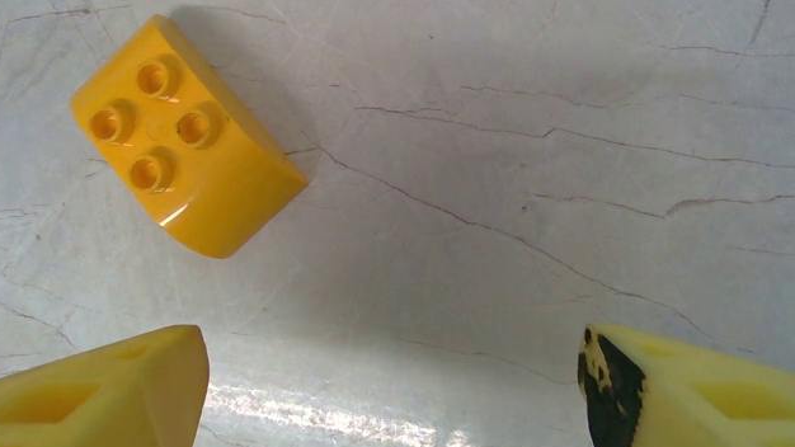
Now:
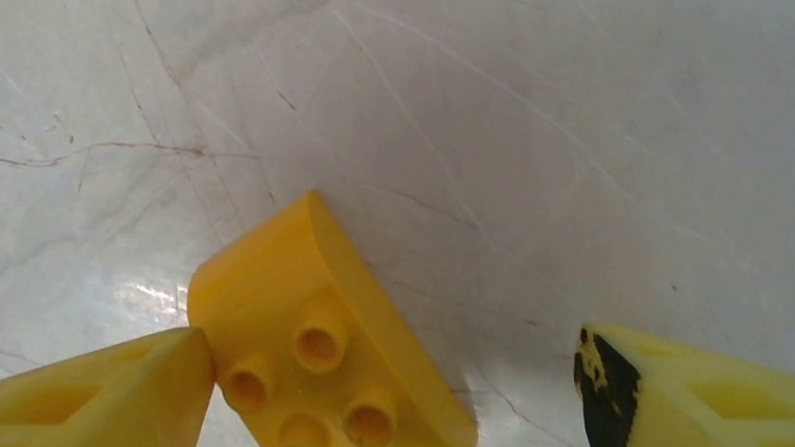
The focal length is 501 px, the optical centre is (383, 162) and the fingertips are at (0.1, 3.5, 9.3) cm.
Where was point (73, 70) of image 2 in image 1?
out of view
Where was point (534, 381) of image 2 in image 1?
[345, 133]
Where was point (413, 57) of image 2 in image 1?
out of view
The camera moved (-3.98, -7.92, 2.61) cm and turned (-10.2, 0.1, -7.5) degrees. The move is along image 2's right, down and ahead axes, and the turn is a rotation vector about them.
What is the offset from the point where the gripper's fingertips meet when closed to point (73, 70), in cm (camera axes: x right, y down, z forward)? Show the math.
Same point in image 1: out of view, so can't triangulate
Depth ~ 11.2 cm
Right of the camera = (x - centre x) * depth / focal length = (73 - 383) * 11.2 / 501 = -6.9 cm
Down from the camera = (y - centre y) * depth / focal length = (70 - 162) * 11.2 / 501 = -2.1 cm
From the fingertips = (right, down, depth) - fingertips = (-6.9, -2.1, 11.2) - (0.1, 3.5, 9.3) = (-7.0, -5.6, 1.9) cm
Is that point where the fingertips would close? no
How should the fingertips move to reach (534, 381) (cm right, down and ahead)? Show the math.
Same point in image 1: (345, 133)
Lens distortion: small
Corrected for the turn = (345, 133) rotated by (10.2, -0.1, 7.5) degrees = (353, 37)
Parallax in y = 37 - 381 = -344 px
Pixels from centre = 37 - 162 = -125 px
Depth = (focal length * move down - pixels from centre * move ahead) / parallax = (501 * (-7.92) - (-125) * 2.61) / (-344) = (-3967.92 - (-326.25)) / (-344) = -3641.67 / (-344) = 10.6 cm
Right of the camera = (x - centre x) * depth / focal length = (534 - 383) * 10.6 / 501 = 3.2 cm
Down from the camera = (y - centre y) * depth / focal length = (381 - 162) * 10.6 / 501 = 4.6 cm
From the fingertips = (right, down, depth) - fingertips = (3.2, 4.6, 10.6) - (0.1, 3.5, 9.3) = (3.1, 1.1, 1.3) cm
Is that point where the fingertips would close? maybe
